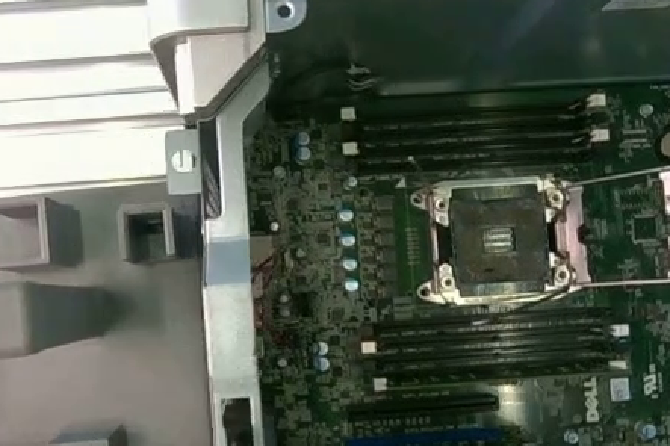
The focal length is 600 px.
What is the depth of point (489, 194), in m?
0.361
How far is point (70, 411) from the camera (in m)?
0.364
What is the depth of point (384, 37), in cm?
26.5
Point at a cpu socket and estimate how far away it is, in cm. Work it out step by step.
Position in the image: (504, 232)
Edges: (433, 245), (574, 235)
Size in pixels = √((574 - 433)² + (245 - 235)²) = 141 px
Real size ≈ 8.4 cm
Distance from the camera = focal length × real size / size in pixels = 600 × 8.4 / 141 = 35.7 cm
